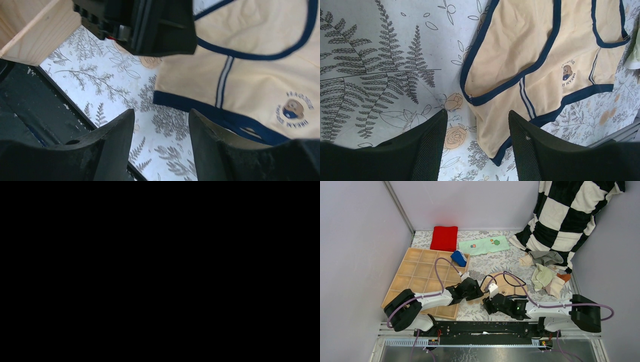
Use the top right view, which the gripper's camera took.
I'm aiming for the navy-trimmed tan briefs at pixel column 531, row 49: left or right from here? right
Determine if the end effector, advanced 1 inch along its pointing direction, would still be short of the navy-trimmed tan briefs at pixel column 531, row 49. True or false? true
